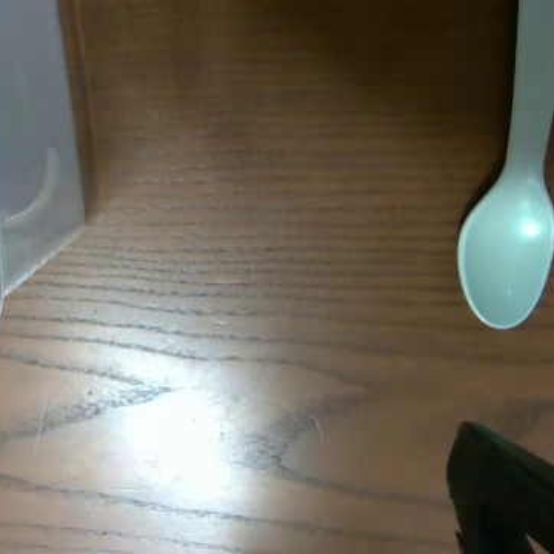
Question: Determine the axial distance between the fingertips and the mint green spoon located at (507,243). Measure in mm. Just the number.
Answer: 97

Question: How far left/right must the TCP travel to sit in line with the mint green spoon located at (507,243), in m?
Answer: right: 0.11

